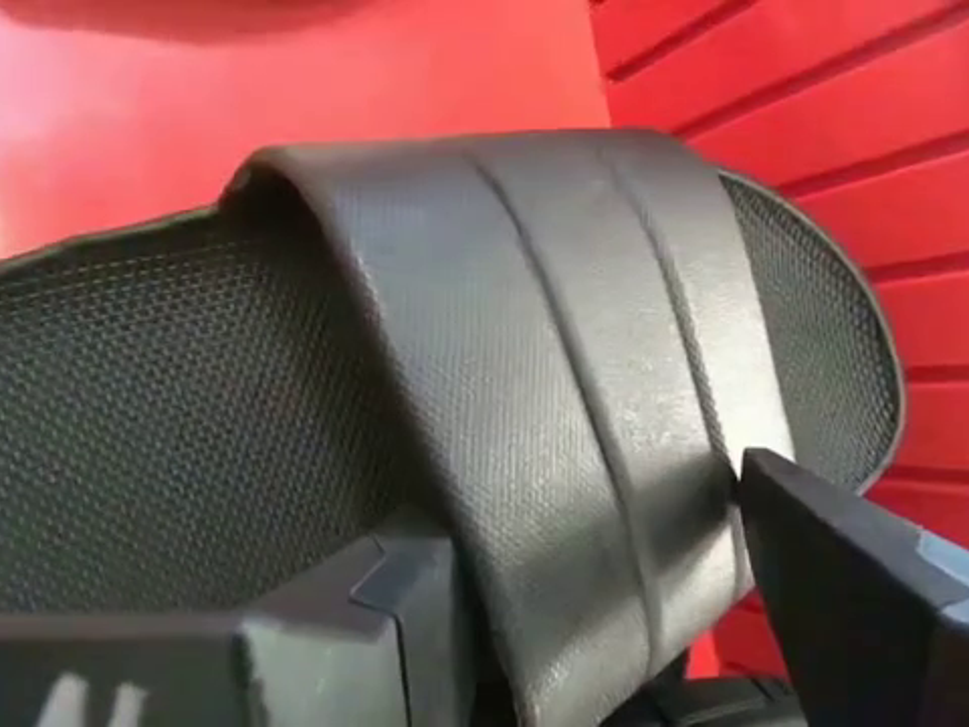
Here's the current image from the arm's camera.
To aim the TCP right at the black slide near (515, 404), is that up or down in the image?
Up

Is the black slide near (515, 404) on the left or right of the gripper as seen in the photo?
Left

